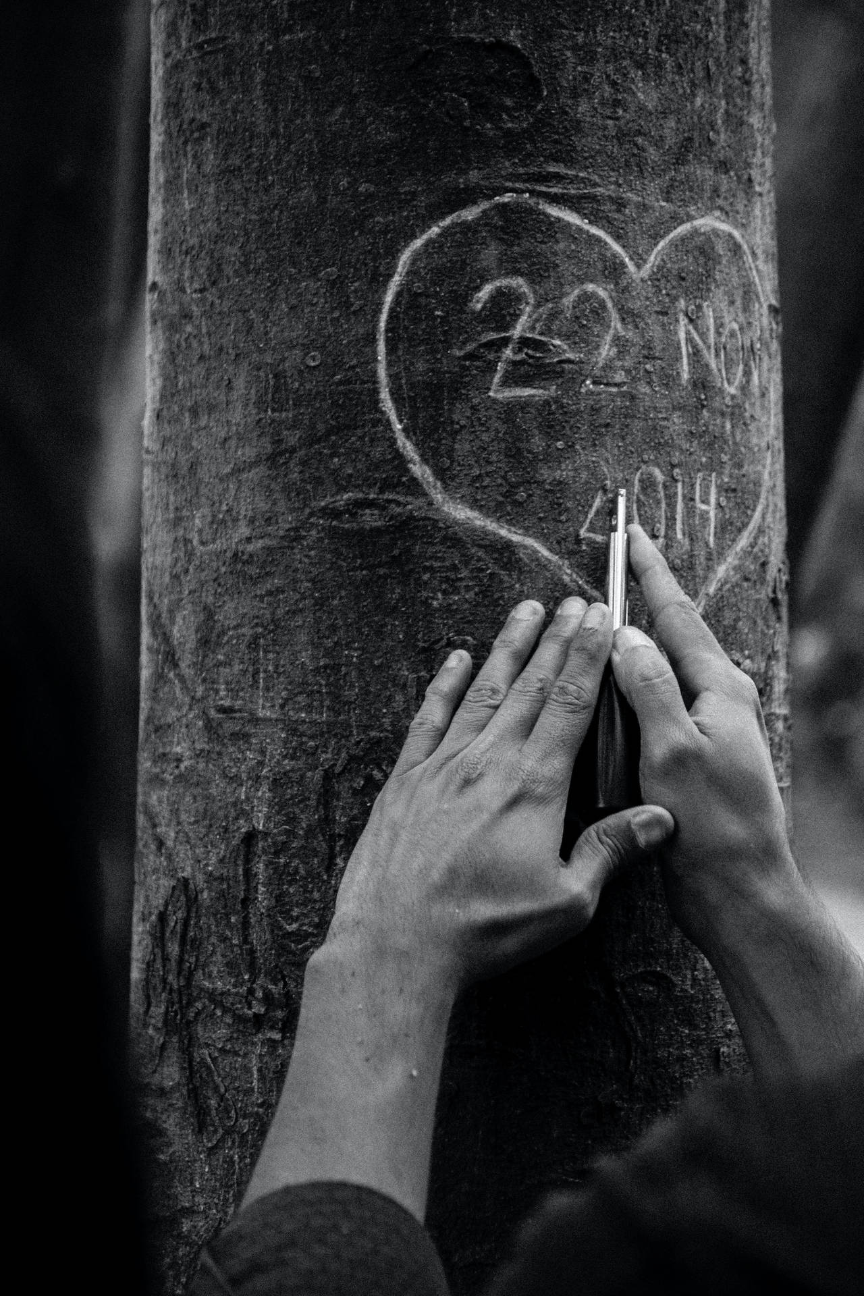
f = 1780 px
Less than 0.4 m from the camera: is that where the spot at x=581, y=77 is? No
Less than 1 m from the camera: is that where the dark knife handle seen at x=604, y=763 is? Yes
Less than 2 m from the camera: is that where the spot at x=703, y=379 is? Yes
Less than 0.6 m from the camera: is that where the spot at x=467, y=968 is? No
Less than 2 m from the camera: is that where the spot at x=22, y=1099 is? Yes
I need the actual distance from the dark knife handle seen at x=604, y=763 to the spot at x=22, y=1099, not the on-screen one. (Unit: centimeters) 41.5 cm
